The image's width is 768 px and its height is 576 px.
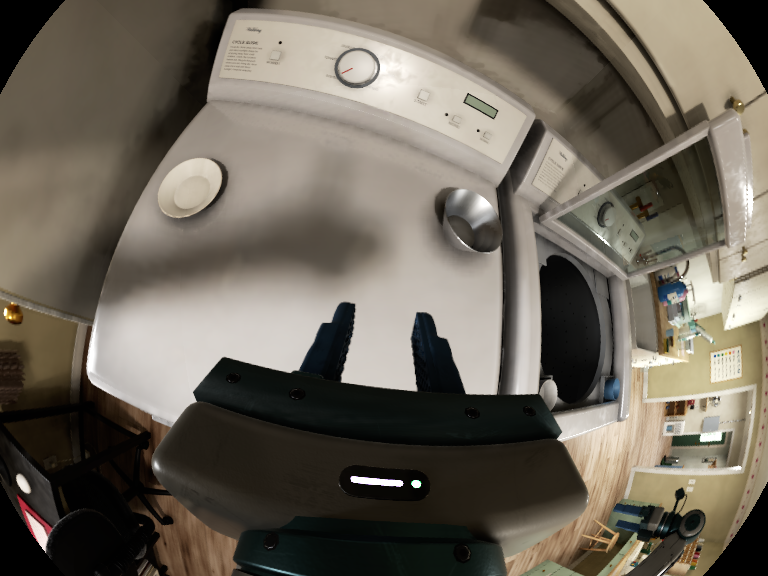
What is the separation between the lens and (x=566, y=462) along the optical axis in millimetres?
46

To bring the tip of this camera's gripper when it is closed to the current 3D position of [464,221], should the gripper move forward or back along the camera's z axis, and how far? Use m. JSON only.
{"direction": "forward", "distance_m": 0.290}

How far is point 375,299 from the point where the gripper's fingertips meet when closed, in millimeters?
197

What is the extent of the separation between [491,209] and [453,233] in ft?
0.378

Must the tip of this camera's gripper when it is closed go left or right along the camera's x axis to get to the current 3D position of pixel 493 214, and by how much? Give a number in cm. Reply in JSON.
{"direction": "right", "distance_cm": 19.6}

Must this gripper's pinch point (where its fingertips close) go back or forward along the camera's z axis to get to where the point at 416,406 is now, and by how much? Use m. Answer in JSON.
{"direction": "back", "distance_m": 0.095}

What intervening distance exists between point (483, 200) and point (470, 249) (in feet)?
0.373

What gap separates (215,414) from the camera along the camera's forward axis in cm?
5.0

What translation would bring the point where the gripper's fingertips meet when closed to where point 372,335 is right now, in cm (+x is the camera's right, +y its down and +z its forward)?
(-1.6, 4.3, 18.2)

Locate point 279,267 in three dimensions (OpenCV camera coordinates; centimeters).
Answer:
(-13.9, -2.7, 32.5)

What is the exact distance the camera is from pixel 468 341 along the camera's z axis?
39.2cm

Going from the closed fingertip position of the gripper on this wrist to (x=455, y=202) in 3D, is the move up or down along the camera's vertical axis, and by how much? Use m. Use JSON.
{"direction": "up", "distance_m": 0.170}

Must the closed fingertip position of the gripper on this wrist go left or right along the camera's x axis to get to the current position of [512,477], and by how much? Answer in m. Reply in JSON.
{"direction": "right", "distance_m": 0.030}

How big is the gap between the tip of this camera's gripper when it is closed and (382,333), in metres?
0.191

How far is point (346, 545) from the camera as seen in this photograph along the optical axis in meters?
0.025

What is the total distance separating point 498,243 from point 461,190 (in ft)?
0.360

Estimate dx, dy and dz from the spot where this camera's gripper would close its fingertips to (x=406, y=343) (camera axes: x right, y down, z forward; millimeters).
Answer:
(32, 57, 195)

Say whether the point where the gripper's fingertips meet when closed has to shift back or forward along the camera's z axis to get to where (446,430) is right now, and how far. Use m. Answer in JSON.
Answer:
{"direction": "back", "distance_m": 0.103}

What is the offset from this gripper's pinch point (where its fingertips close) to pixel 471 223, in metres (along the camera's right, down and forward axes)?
(0.162, -0.141, 0.290)

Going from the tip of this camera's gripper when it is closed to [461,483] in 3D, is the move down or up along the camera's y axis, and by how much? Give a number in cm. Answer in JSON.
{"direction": "down", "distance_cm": 2.2}
